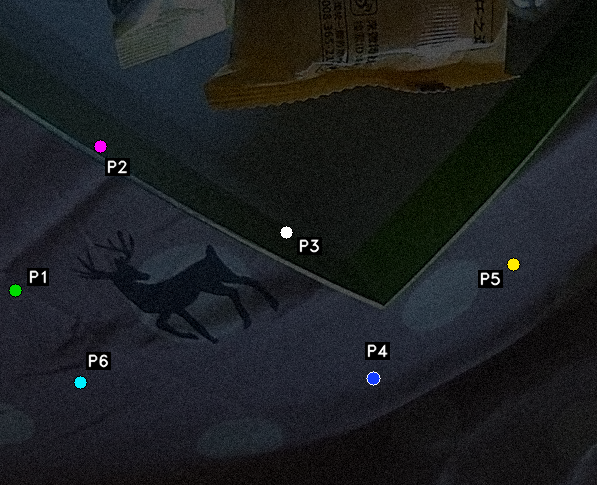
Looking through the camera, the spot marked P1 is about 10.1 in away.
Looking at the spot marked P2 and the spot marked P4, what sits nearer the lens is the spot marked P2.
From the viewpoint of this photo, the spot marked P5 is 15.9 in away.
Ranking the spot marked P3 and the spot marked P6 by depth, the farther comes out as the spot marked P6.
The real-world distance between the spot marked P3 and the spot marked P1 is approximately 5.9 in.
